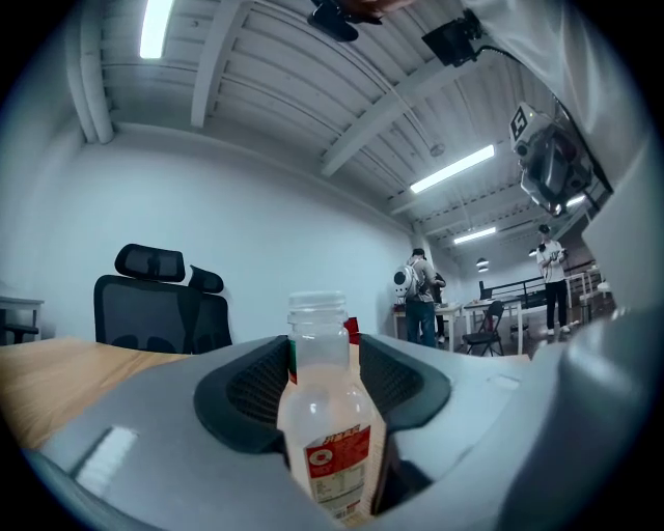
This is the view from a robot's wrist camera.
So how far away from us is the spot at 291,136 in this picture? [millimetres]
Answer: About 1279 mm from the camera.
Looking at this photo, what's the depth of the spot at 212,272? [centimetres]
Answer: The depth is 83.8 cm.
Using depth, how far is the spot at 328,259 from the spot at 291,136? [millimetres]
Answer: roughly 1305 mm
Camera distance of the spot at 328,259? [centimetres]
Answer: About 151.1 cm.
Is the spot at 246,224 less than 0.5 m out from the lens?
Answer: No.
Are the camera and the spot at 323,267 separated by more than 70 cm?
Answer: Yes.
